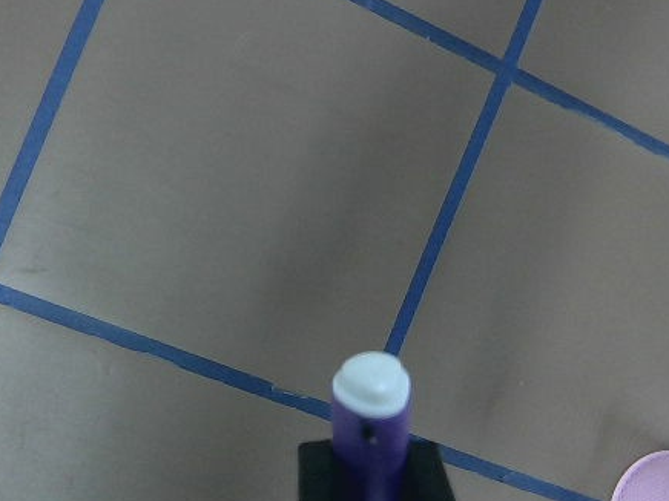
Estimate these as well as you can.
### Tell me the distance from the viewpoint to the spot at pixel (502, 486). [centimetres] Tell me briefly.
The depth is 47.0 centimeters.

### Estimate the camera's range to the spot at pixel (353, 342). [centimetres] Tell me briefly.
The spot at pixel (353, 342) sits about 43.8 centimeters away.

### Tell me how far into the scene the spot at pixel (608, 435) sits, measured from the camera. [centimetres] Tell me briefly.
The depth is 48.5 centimeters.

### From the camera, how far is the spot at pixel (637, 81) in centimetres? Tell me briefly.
Around 47.2 centimeters.

